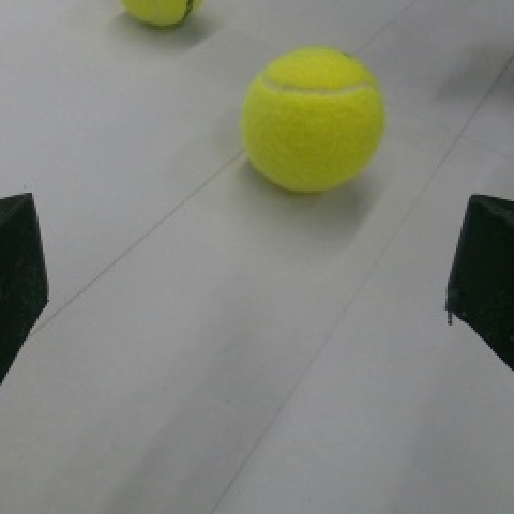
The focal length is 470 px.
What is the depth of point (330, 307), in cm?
19.9
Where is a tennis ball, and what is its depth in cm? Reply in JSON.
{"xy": [313, 112], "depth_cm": 19.3}
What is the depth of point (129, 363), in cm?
17.5
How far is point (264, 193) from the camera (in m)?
0.238
